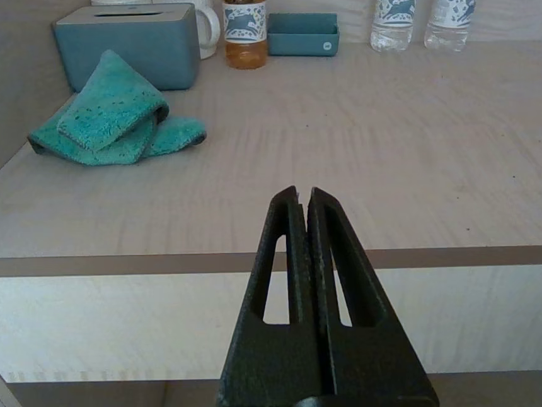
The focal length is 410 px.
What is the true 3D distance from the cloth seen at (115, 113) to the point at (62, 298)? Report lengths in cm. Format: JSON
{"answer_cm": 16.0}
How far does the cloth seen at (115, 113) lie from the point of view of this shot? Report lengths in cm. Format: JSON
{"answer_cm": 35.8}
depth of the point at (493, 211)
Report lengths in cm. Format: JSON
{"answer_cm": 32.9}
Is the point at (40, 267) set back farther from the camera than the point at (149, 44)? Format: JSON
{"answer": false}
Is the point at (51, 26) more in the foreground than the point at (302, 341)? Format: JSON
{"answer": false}
